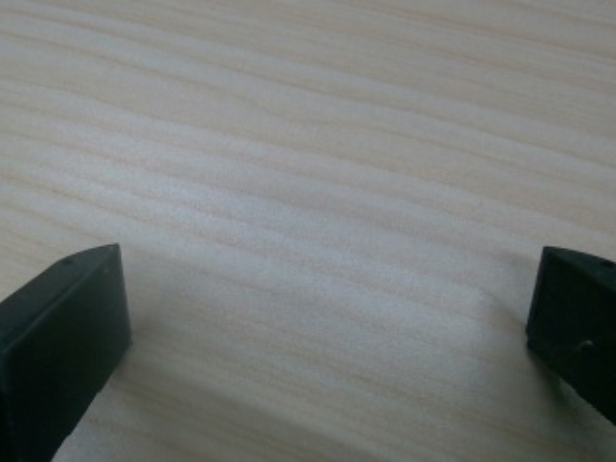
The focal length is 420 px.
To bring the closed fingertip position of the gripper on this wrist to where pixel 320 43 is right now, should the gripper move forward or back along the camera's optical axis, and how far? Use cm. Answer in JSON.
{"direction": "forward", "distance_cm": 3.0}

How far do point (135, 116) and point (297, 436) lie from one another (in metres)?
0.10

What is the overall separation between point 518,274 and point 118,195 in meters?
0.11

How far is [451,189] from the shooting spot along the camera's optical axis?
117 mm

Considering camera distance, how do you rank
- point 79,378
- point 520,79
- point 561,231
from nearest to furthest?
point 79,378 < point 561,231 < point 520,79

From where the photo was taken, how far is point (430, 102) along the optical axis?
0.13 m

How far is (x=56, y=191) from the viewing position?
113 millimetres

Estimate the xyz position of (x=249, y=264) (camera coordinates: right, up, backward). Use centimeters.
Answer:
(-1.5, -0.9, -10.5)

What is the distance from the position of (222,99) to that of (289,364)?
0.08m

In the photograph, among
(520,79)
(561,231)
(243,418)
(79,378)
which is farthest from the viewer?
(520,79)

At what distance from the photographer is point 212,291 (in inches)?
4.01

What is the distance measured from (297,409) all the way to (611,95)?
13.5 centimetres

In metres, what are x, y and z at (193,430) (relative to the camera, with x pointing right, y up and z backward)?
(-0.025, -0.043, -0.088)

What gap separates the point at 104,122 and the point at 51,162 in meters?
0.02

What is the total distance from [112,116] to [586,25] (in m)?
0.16

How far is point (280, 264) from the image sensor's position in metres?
0.11

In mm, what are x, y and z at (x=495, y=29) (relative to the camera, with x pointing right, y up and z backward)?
(65, 70, -148)

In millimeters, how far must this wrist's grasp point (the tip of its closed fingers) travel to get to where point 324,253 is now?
5

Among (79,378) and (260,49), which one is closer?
(79,378)

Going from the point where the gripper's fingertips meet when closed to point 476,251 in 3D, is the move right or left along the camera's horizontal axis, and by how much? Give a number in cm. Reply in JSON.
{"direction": "right", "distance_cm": 4.0}

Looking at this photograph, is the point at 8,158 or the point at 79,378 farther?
the point at 8,158

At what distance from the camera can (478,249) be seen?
110mm

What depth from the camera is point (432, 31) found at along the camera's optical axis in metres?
0.15

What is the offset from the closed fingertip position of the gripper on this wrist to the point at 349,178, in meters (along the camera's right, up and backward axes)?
(0.008, 0.021, -0.005)

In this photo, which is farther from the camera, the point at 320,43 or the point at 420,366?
the point at 320,43

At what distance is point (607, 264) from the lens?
76mm

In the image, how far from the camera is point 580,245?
0.365 ft
